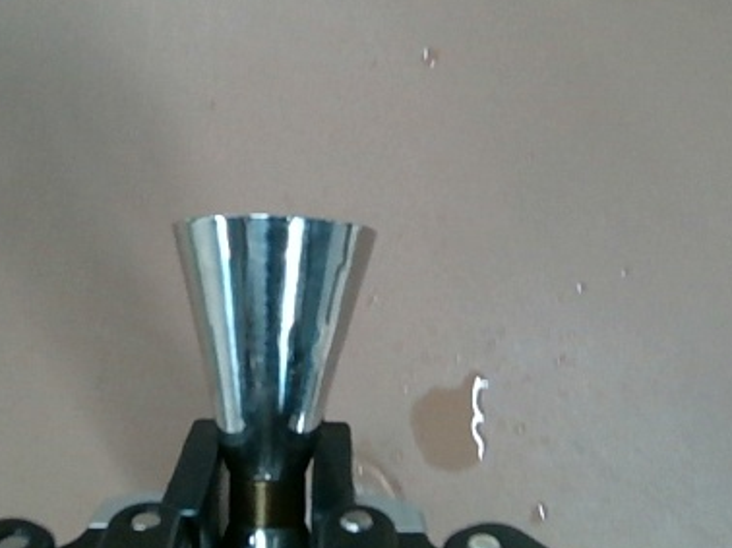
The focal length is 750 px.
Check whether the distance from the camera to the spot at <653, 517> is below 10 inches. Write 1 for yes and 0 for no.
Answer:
0
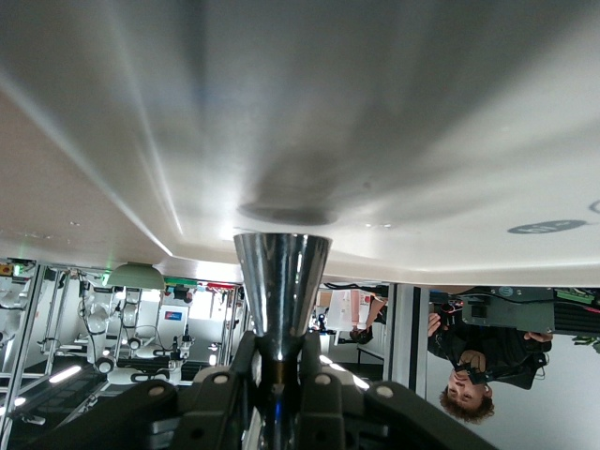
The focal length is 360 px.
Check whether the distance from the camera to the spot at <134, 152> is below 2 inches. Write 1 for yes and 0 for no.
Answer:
0
